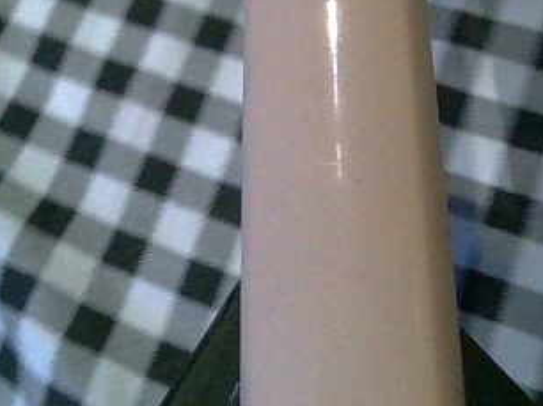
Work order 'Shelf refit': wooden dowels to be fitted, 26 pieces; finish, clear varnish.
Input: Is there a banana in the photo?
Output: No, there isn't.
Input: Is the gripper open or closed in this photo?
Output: It isn't possible to tell, because no gripper fingers can be clearly made out.
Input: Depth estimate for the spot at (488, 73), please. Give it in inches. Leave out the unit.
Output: 6.8
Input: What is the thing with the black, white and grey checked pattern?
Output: It is a piece of cloth.
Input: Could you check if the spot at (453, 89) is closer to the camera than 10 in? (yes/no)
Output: Yes
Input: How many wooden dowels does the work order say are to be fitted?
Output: The work order says 26 pieces are to be fitted.
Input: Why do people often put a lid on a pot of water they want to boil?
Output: A lid keeps the heat in, so the water boils sooner.
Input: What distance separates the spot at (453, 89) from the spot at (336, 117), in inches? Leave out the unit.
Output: 4.1
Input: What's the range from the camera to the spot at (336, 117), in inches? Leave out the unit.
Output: 3.0
